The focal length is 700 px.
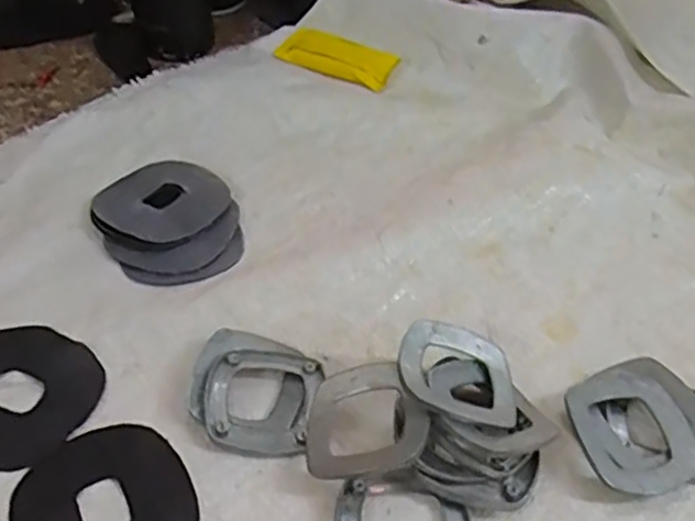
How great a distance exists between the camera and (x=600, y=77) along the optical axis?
0.567 m

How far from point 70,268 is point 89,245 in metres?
0.020

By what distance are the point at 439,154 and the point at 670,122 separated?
0.584 ft

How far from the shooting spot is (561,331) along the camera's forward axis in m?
0.410

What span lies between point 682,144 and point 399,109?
216mm

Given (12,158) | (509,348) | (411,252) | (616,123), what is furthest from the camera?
(616,123)

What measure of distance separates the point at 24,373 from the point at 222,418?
0.360 feet

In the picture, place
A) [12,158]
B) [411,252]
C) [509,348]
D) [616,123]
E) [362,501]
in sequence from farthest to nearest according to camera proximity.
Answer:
[616,123]
[12,158]
[411,252]
[509,348]
[362,501]

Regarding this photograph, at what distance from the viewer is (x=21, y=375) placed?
36.5 centimetres

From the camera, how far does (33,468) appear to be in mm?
332

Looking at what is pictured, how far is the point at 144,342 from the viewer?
15.31 inches

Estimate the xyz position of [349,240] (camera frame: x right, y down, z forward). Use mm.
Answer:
(1, -13, 447)

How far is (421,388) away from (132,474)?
0.475ft

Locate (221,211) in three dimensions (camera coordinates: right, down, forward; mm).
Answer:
(-83, -32, 460)

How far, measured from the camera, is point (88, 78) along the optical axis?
1.934 feet

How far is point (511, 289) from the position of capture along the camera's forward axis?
43.0 centimetres

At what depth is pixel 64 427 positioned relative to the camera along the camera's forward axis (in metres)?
0.347

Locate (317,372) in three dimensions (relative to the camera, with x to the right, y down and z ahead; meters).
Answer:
(-0.016, 0.059, 0.369)

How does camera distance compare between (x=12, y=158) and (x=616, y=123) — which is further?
(x=616, y=123)

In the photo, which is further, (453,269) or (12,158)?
(12,158)

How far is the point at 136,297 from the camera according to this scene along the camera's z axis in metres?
0.410

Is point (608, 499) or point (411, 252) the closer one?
point (608, 499)

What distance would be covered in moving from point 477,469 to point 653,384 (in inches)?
4.32
